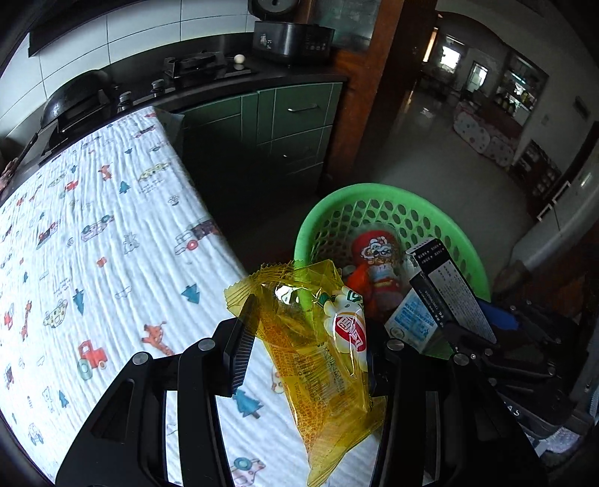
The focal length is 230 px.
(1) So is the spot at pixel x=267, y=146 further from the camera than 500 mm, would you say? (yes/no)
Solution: yes
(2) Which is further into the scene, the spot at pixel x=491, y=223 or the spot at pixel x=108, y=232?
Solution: spot at pixel x=491, y=223
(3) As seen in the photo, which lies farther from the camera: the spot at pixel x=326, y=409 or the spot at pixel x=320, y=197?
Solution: spot at pixel x=320, y=197
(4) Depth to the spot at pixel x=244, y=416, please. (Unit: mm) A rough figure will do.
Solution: 127
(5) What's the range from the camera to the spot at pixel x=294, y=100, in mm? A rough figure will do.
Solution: 696
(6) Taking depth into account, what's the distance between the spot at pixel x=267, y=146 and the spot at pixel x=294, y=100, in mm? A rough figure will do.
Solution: 194
